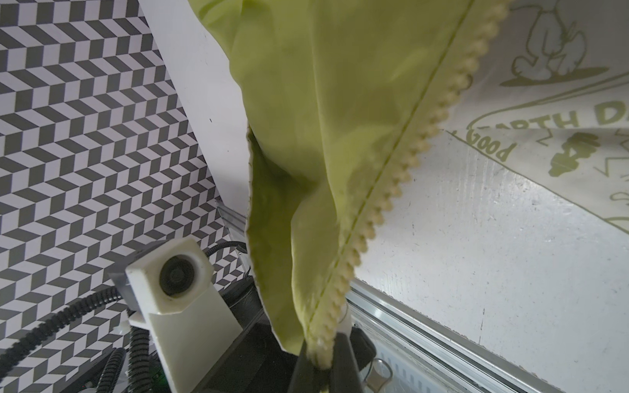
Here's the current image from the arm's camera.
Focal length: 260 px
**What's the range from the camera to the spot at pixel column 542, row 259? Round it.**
17 cm

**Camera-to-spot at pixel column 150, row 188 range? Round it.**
57 cm

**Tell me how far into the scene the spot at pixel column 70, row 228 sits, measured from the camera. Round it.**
49 cm

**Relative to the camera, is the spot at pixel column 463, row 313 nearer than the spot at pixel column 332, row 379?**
No

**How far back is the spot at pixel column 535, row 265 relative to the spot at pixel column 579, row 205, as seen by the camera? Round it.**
4 cm

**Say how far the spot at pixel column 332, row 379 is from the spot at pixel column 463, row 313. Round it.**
22 cm

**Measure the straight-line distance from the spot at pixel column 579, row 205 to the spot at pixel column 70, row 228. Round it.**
71 cm

